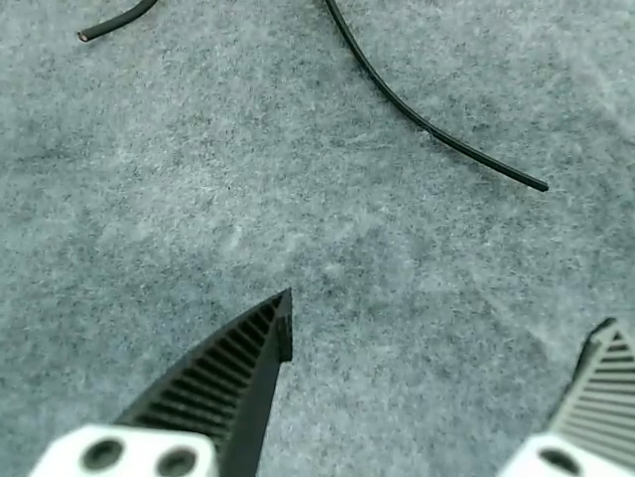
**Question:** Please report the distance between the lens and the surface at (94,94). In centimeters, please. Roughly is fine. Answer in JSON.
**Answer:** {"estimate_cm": 20}

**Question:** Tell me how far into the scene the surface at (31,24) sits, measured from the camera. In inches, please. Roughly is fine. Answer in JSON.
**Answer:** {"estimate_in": 8}

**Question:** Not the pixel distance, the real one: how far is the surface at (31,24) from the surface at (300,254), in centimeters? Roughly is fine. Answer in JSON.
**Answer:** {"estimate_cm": 17}

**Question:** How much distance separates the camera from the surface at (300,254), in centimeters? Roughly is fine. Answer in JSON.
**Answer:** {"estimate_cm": 18}

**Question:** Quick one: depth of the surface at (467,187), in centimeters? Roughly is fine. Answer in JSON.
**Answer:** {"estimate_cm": 18}

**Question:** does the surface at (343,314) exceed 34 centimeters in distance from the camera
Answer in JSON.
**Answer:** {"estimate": false}

